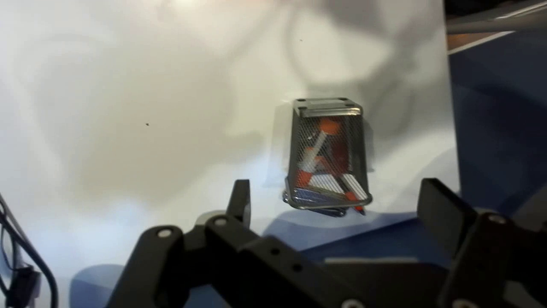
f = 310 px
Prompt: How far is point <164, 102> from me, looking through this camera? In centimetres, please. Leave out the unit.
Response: 38.9

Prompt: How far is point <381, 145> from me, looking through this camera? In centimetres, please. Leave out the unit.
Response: 43.4

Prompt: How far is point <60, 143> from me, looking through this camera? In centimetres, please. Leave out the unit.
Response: 41.0

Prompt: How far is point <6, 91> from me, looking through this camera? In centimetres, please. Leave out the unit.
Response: 37.5

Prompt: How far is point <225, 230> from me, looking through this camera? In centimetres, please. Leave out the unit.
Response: 11.1

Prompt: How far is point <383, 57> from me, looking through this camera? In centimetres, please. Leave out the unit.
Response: 37.6

